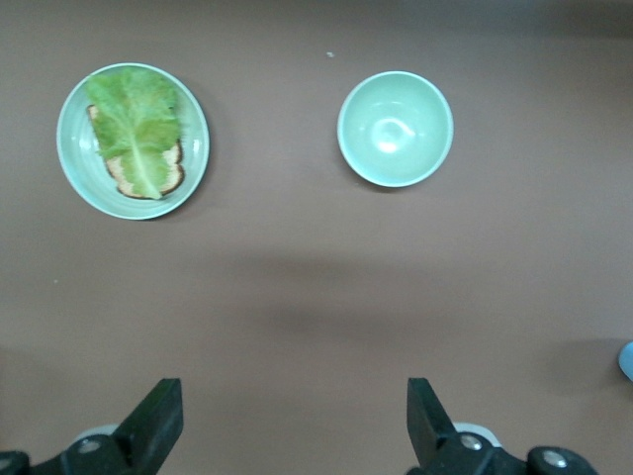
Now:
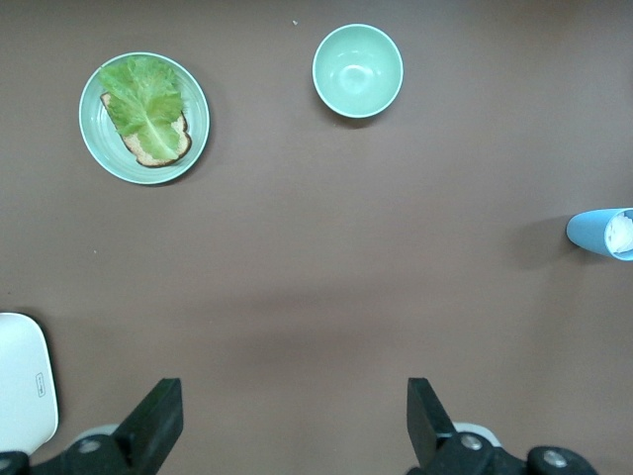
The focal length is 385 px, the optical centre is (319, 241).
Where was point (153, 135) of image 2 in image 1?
[137, 165]
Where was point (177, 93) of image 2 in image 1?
[175, 119]
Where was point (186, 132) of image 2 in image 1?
[179, 164]
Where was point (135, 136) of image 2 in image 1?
[119, 160]
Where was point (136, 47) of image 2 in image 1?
[137, 57]
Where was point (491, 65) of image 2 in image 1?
[561, 144]
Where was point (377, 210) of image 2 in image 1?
[390, 293]
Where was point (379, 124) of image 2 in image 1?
[410, 193]
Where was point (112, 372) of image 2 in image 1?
[52, 420]
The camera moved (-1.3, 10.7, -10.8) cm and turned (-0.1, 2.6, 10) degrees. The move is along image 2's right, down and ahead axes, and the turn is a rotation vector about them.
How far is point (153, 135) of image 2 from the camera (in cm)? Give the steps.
In image 1: (137, 165)
Lens distortion: small
With the camera's turn undone = (137, 165) rotated by (0.1, -2.6, -10) degrees = (104, 198)
Shift in y = 198 − 135 = 63 px
Pixels from centre = 198 − 241 = -43 px
Depth = (focal length × move down − pixels from centre × move ahead) ÷ shift = (385 × 10.7 − (-43) × (-10.8)) ÷ 63 = (4119.5 − 464.4) ÷ 63 = 3655.1 ÷ 63 = 58.0 cm
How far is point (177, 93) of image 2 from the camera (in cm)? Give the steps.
In image 1: (175, 119)
Lens distortion: small
With the camera's turn undone = (175, 119) rotated by (0.1, -2.6, -10) degrees = (135, 145)
Shift in y = 145 − 93 = 52 px
Pixels from centre = 145 − 241 = -96 px
Depth = (focal length × move down − pixels from centre × move ahead) ÷ shift = (385 × 10.7 − (-96) × (-10.8)) ÷ 52 = (4119.5 − 1036.8) ÷ 52 = 3082.7 ÷ 52 = 59.3 cm
